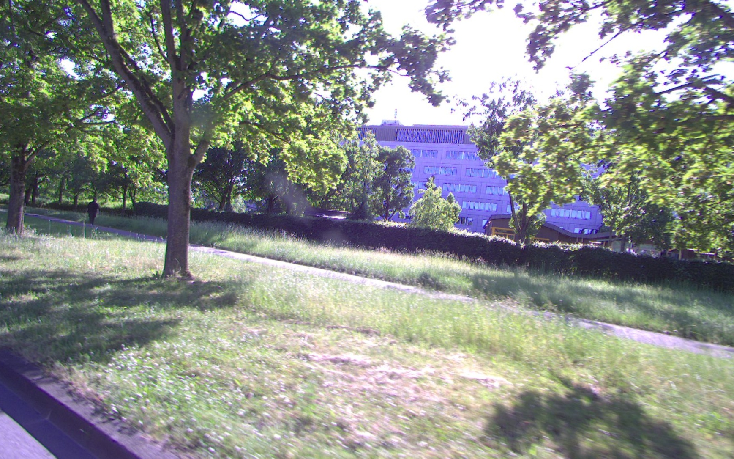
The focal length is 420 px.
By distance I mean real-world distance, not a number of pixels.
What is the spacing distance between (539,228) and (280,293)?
4183 centimetres

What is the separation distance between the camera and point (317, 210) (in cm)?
4031

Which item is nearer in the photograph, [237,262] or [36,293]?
[36,293]

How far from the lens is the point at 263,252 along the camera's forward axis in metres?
18.9

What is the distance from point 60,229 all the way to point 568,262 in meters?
29.2

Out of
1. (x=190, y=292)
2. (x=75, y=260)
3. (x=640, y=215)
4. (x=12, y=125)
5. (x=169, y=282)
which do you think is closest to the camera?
(x=190, y=292)

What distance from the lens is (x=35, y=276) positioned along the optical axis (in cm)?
753

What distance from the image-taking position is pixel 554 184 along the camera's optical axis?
8.38 m

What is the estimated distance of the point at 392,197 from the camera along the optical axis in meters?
43.6

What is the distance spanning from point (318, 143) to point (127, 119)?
4934 mm

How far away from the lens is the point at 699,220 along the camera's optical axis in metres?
11.2

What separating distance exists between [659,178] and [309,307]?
685cm

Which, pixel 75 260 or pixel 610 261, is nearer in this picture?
pixel 75 260

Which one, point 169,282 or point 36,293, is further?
point 169,282

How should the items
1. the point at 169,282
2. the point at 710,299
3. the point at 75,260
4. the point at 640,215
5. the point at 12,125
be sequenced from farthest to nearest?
1. the point at 640,215
2. the point at 710,299
3. the point at 12,125
4. the point at 75,260
5. the point at 169,282

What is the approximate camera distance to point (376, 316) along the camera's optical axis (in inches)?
252

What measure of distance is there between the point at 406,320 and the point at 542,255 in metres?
24.0

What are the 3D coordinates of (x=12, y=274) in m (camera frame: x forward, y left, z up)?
(7.64, 6.29, -0.78)

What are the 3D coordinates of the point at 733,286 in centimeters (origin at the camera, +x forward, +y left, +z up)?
(2368, -2165, -324)

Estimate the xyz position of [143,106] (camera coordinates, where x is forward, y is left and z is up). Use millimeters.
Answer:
(8874, 4598, 2426)

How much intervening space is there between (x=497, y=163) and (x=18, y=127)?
14.2 m

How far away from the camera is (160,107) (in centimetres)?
978

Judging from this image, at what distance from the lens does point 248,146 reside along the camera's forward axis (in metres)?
14.6
